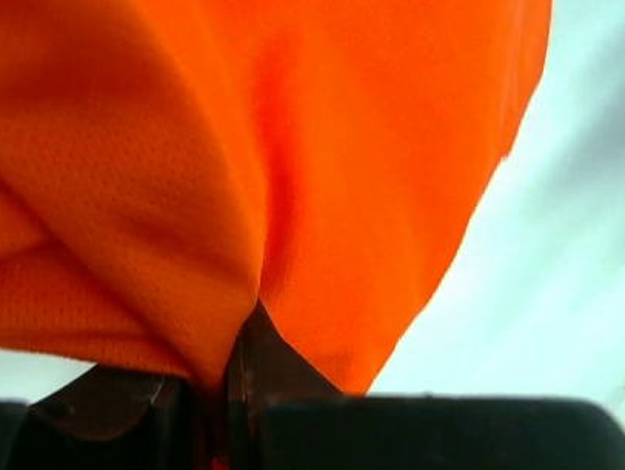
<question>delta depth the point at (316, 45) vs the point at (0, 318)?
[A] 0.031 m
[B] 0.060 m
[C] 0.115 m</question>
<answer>[B]</answer>
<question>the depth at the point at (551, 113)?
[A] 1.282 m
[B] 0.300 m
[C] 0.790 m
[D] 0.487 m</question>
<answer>[B]</answer>
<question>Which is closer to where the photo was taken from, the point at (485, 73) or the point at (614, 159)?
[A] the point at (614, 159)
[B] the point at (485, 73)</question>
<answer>[B]</answer>
